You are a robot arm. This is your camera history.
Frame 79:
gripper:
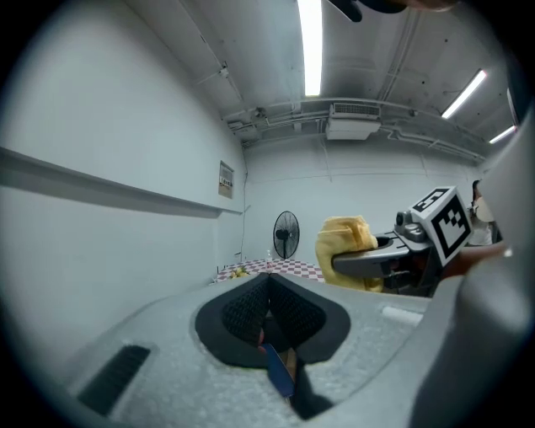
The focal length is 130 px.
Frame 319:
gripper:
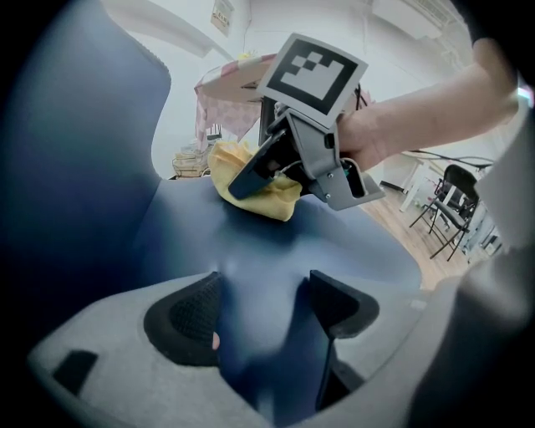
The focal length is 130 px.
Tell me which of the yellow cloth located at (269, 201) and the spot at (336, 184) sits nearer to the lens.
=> The spot at (336, 184)
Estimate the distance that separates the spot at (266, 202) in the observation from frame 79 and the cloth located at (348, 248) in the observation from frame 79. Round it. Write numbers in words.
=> Two hundred fifty centimetres
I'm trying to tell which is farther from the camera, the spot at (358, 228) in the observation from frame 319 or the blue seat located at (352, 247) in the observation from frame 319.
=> The spot at (358, 228) in the observation from frame 319
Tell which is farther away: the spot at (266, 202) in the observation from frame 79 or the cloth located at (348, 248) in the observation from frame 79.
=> The spot at (266, 202) in the observation from frame 79
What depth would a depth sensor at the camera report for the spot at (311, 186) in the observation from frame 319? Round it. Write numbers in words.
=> Fourteen centimetres
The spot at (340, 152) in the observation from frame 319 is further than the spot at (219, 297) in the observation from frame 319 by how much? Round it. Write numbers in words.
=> Four centimetres
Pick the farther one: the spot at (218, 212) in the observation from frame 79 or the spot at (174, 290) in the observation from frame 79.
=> The spot at (218, 212) in the observation from frame 79
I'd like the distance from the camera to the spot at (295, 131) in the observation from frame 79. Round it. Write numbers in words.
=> Two hundred forty-nine centimetres
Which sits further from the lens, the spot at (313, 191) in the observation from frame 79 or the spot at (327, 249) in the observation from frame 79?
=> The spot at (313, 191) in the observation from frame 79
